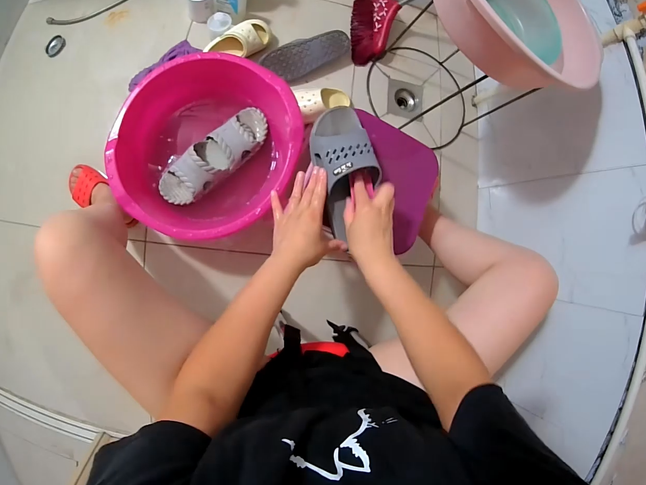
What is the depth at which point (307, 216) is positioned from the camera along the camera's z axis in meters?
0.483

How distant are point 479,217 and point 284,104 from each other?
0.719 m

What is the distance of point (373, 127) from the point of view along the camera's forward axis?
57.1 centimetres

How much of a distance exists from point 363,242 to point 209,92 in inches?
21.83

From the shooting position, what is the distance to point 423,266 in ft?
3.104

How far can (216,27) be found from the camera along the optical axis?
0.676 metres

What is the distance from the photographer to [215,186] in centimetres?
71.1

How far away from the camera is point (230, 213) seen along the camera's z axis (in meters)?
0.699

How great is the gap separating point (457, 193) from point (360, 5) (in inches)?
27.82

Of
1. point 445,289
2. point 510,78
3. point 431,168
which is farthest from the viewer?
point 445,289

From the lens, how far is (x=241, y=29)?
2.242 ft

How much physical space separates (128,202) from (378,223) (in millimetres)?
465

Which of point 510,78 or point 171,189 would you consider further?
point 171,189

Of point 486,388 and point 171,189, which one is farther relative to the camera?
point 171,189

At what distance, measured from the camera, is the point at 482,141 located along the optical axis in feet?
3.170

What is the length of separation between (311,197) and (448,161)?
0.639 meters

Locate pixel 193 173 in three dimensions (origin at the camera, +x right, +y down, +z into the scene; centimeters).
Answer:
(-27.7, -14.6, 63.5)

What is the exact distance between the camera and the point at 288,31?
78.7cm

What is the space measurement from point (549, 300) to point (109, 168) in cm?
86.3

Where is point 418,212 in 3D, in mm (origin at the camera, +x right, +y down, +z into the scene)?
(184, -57, 598)

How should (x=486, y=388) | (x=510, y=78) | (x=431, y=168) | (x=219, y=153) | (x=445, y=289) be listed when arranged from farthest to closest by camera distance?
(x=445, y=289) > (x=219, y=153) > (x=431, y=168) > (x=510, y=78) > (x=486, y=388)

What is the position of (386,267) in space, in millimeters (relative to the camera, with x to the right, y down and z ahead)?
(88, 36, 441)

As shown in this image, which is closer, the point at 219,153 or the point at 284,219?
the point at 284,219
